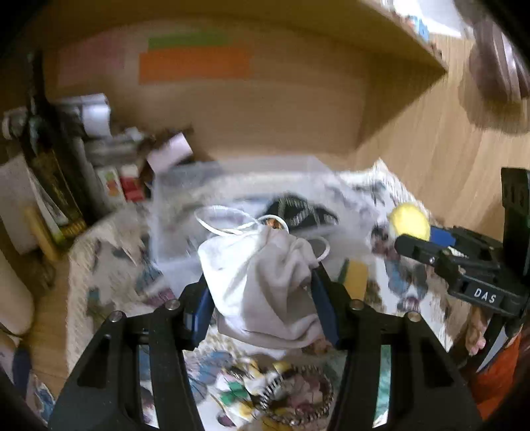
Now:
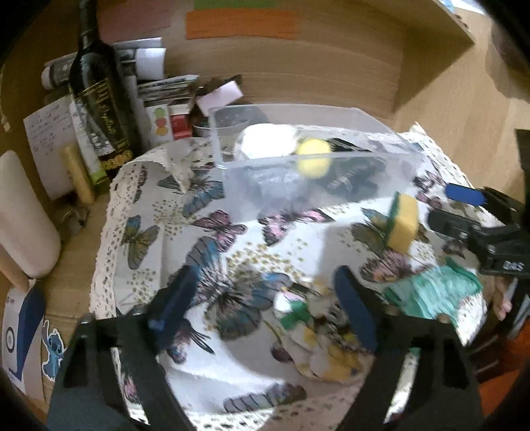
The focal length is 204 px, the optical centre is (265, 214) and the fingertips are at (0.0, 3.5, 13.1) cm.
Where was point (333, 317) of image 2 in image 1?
[266, 397]
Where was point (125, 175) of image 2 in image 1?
[81, 244]
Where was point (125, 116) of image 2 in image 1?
[75, 185]
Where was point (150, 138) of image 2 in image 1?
[103, 199]
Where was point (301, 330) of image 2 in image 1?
[238, 406]
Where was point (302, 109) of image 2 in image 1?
[253, 162]
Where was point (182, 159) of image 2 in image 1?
[130, 231]
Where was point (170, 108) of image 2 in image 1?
[119, 170]
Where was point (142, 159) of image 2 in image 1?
[93, 235]
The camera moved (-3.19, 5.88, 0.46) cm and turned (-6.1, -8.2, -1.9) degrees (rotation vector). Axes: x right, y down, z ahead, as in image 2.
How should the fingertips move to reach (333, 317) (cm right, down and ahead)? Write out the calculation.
Same point in image 1: (266, 397)
Lens distortion: too large to triangulate
Estimated depth ~ 11.9 cm
Right of the camera ~ 4.6 cm
Down from the camera ~ 6.9 cm
Offset = (right, down, depth) - fingertips = (4.6, 6.9, 11.9) - (0.0, 3.5, 13.1) = (4.6, 3.4, -1.2) cm
Between the fingers? no
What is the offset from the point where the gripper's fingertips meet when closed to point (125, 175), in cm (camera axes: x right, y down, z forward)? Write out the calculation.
Same point in image 1: (81, 244)
Lens distortion: too large to triangulate
Estimated depth ~ 20.2 cm
Right of the camera ~ -16.9 cm
Down from the camera ~ -4.8 cm
Offset = (right, down, depth) - fingertips = (-16.9, -4.8, 20.2) - (0.0, 3.5, 13.1) = (-16.9, -8.3, 7.1) cm
Between the fingers? no
